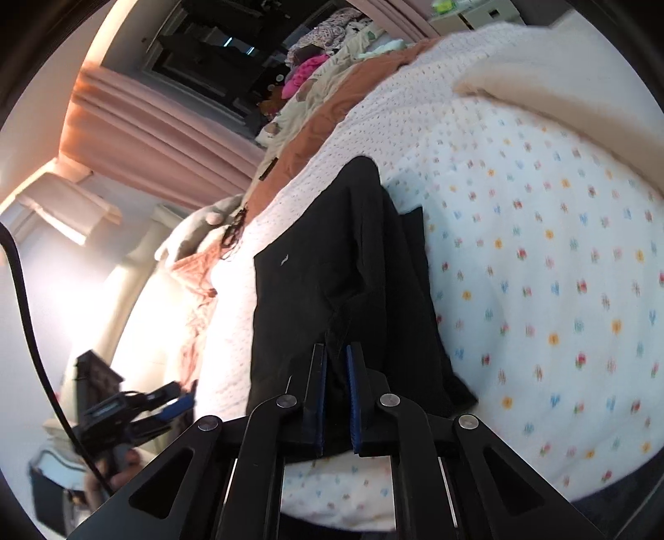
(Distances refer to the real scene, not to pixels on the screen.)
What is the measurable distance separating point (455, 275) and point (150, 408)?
0.318m

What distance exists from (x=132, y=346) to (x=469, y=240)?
1527 mm

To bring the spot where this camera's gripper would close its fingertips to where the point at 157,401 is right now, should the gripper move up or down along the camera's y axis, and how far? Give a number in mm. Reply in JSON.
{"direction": "down", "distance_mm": 87}

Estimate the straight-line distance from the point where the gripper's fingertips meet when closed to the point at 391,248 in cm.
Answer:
10.7

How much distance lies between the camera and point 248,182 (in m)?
1.661

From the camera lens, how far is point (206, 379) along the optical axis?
657 millimetres

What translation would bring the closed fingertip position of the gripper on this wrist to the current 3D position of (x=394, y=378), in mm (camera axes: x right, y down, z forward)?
(36, 22, 20)

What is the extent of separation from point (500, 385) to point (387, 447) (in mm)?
105

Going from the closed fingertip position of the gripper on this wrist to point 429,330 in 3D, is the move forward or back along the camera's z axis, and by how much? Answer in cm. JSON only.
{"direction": "forward", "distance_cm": 2.9}

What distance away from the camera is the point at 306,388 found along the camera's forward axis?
8.7cm

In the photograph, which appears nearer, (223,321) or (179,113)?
(223,321)

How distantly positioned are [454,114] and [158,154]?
194.7 centimetres

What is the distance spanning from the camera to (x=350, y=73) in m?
0.698

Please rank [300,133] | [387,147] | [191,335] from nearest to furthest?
[387,147] < [300,133] < [191,335]

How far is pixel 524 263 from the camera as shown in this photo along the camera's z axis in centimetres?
13.8

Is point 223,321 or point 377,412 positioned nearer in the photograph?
point 377,412

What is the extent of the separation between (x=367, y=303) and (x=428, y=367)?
0.057m

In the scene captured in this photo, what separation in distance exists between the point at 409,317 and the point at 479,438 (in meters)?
0.114

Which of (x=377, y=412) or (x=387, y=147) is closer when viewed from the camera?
(x=377, y=412)

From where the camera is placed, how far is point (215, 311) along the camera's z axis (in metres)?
0.958

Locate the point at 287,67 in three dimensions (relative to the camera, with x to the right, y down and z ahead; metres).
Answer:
(-0.402, -1.834, 1.546)

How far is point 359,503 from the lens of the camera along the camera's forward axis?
150mm

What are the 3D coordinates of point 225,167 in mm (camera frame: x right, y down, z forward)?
(-766, -819, 1545)

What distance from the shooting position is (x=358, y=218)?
0.743 ft

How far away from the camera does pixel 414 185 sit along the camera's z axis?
0.277 metres

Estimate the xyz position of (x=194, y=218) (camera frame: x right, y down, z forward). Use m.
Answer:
(-0.797, -0.373, 1.254)

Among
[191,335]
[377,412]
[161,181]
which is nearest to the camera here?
[377,412]
